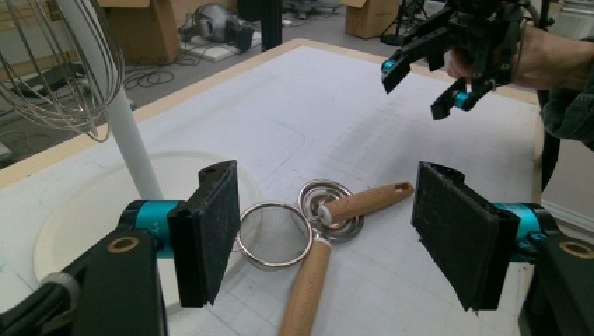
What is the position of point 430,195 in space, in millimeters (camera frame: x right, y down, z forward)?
(41, 9, 93)

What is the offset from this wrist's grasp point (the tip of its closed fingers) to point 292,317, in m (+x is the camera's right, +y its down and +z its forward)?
(-0.014, 0.104, 0.109)

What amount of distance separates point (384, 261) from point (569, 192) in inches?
58.82

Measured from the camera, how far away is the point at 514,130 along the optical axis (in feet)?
1.555

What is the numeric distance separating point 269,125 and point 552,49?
339 mm

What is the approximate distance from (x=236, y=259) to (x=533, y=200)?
0.345 m

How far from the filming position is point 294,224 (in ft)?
1.018

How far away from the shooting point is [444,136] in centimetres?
45.1

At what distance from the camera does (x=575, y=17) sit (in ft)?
12.377

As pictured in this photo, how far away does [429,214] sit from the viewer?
94mm

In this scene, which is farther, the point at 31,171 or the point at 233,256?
the point at 31,171

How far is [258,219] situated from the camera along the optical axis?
30.1 cm

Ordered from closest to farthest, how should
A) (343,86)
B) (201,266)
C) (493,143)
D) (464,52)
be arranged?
(201,266), (464,52), (493,143), (343,86)

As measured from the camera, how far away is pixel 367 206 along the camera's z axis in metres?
0.309

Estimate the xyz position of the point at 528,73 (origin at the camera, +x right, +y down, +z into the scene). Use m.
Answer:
(0.241, -0.096, 0.311)

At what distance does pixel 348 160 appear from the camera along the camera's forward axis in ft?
1.299

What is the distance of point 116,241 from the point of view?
65mm

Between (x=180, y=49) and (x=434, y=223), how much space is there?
2601 mm

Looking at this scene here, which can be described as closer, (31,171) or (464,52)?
(464,52)

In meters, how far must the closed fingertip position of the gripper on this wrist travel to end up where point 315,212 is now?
0.196

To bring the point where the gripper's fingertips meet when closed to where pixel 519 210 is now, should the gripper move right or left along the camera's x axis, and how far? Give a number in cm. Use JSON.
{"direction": "right", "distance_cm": 4.7}

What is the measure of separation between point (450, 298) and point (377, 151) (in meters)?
0.207

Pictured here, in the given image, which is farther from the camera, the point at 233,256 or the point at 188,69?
the point at 188,69

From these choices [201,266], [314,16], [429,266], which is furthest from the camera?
[314,16]

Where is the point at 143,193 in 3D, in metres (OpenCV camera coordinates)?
(-0.140, 0.025, 0.277)

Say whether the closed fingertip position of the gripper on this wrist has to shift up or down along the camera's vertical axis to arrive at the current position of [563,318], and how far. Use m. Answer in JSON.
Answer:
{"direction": "down", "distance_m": 0.019}

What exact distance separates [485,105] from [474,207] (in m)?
0.563
